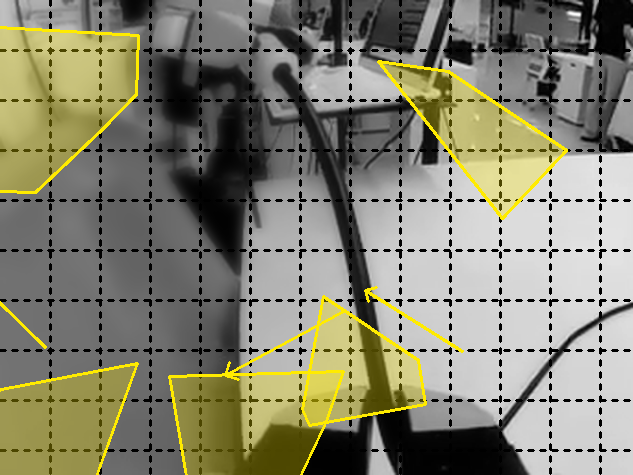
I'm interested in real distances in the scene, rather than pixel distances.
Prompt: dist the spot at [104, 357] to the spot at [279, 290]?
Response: 22.1 cm.

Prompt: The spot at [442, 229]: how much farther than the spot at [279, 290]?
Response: 8.0 cm.

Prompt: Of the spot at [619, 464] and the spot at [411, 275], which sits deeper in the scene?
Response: The spot at [411, 275].

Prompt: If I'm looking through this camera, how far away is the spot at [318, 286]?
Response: 42.9 cm.

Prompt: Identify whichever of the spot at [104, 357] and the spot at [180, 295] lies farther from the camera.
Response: The spot at [180, 295].

